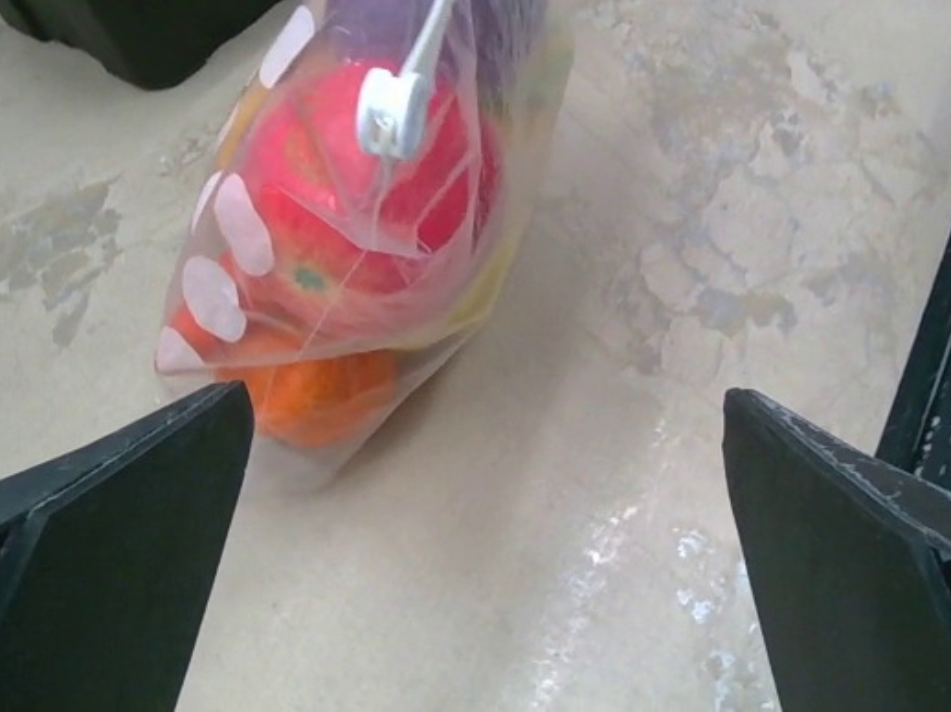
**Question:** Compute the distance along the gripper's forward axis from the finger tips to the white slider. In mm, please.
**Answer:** approximately 87 mm

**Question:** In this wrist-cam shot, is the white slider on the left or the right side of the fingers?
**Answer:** left

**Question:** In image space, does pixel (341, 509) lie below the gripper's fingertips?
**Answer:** yes

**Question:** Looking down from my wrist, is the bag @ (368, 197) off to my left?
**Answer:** yes

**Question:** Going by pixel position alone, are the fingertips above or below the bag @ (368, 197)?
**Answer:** below

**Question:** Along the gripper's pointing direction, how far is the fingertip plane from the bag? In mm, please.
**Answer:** approximately 74 mm

